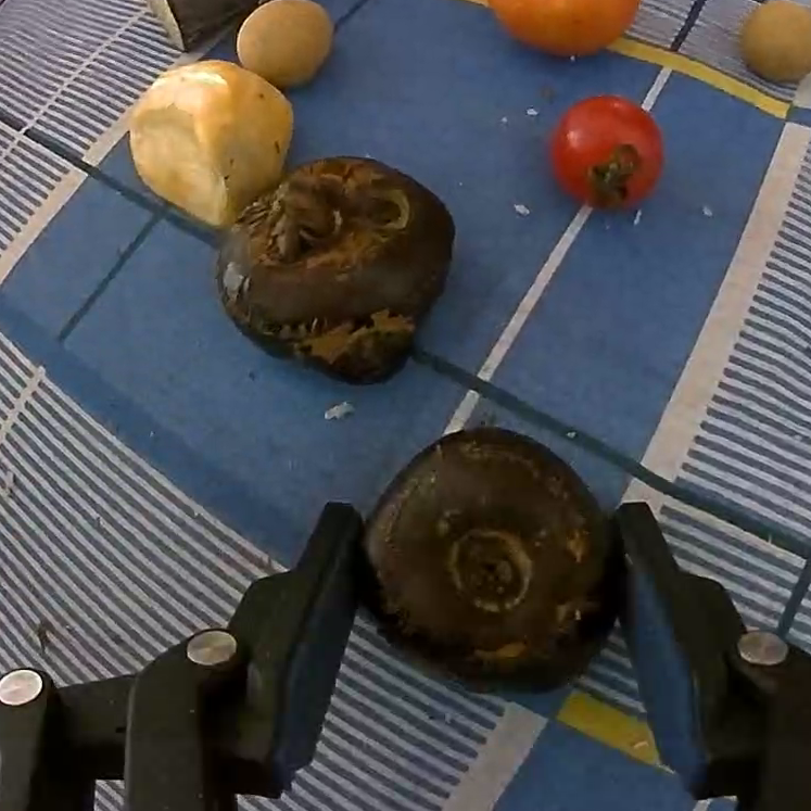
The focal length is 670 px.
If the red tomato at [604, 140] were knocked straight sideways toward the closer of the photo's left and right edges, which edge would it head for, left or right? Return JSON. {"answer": "right"}
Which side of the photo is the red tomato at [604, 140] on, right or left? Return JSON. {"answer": "right"}
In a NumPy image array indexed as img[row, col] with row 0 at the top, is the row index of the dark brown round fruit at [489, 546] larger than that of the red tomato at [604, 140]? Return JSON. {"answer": "yes"}
